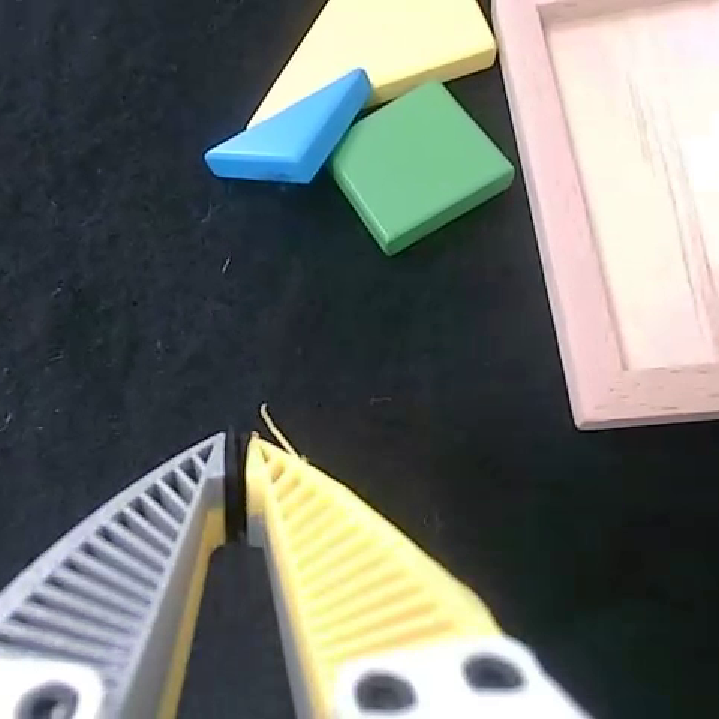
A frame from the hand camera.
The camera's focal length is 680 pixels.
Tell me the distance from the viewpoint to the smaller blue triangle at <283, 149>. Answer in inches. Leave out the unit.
6.8
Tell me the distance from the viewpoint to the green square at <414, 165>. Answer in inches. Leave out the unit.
6.8
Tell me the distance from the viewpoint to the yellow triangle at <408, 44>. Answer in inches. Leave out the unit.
7.3
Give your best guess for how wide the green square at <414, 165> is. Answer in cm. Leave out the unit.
3.7
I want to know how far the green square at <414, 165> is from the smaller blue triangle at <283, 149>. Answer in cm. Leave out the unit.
3.3
